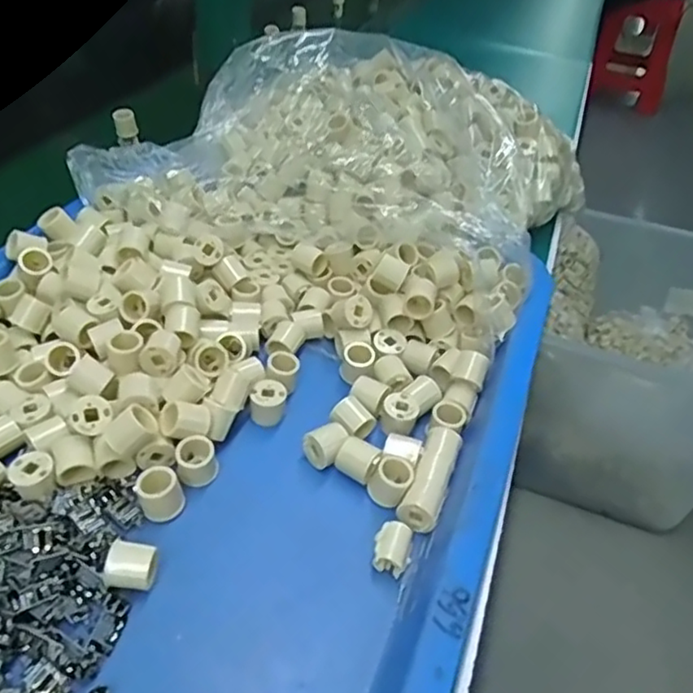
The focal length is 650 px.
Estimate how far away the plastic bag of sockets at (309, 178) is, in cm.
51.4
